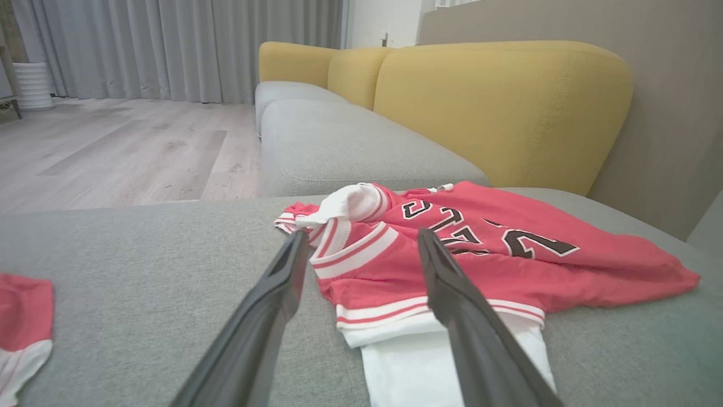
<question>How far back is point (109, 104) relative to the yellow backrest located at (503, 102), as seen by the camera?</question>
<answer>That's about 1.71 m.</answer>
<question>From the camera, how far is point (95, 76)?</question>
<answer>I'd say 2.61 m.</answer>
<question>What's the distance between the yellow backrest located at (503, 102) and point (563, 246)?</question>
<answer>They're about 0.59 m apart.</answer>
<question>i need the depth for point (61, 61)</question>
<answer>It's roughly 2.45 m from the lens.</answer>
<question>Between point (108, 85) and point (635, 331), which is further from where the shot was taken?</question>
<answer>I think point (108, 85).</answer>
